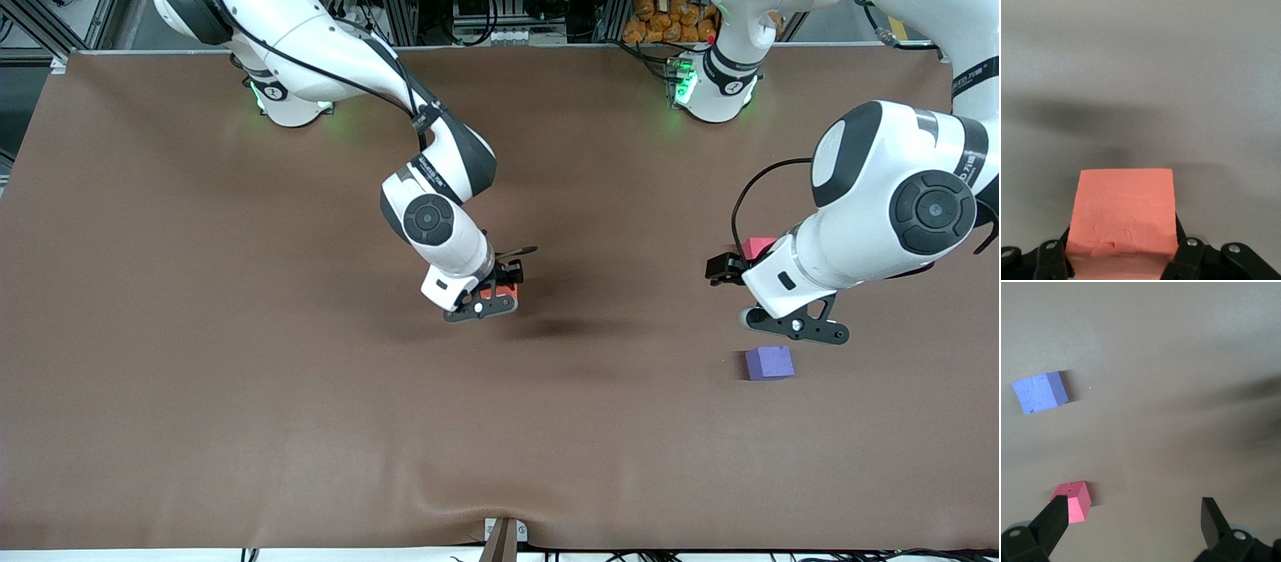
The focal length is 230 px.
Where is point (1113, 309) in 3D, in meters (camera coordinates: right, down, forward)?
(-0.047, -0.199, 0.400)

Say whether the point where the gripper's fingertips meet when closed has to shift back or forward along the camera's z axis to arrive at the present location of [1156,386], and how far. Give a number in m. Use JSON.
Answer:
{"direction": "forward", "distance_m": 0.276}

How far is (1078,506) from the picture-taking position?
1.481ft

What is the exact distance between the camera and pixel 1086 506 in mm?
483

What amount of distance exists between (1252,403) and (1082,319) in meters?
0.36

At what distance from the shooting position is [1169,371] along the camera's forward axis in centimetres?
43.0

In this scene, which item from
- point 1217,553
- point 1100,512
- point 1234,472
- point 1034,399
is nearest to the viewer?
point 1217,553

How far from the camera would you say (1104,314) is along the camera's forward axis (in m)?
0.40

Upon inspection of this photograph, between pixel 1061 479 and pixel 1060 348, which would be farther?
pixel 1061 479

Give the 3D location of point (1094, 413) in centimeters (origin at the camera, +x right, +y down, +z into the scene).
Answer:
(-9.4, -1.7, 45.7)

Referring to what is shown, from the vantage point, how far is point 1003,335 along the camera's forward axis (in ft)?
1.36

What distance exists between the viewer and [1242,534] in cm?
10.2

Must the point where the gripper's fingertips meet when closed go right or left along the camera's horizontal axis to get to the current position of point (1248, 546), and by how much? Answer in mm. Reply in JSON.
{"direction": "right", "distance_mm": 51}

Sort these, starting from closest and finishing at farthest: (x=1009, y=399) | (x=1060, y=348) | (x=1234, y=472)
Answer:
(x=1060, y=348), (x=1009, y=399), (x=1234, y=472)

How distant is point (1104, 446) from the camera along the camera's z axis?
47.8cm

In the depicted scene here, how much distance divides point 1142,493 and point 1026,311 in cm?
42.4

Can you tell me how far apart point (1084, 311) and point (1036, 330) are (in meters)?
0.09

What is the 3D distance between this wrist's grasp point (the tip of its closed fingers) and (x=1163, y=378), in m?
0.31

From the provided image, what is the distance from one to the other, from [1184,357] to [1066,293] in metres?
0.23

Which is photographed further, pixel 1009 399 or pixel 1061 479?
pixel 1061 479

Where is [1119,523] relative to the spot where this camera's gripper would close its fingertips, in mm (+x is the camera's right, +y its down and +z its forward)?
(-46, 177, 372)

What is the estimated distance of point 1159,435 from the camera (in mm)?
469

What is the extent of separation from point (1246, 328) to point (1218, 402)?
14.4 centimetres

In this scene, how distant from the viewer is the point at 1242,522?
1.749 feet

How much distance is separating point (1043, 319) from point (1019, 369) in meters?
0.10

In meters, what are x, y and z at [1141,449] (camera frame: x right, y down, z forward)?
(0.001, 0.059, 0.479)

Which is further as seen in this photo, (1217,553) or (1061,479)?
(1061,479)
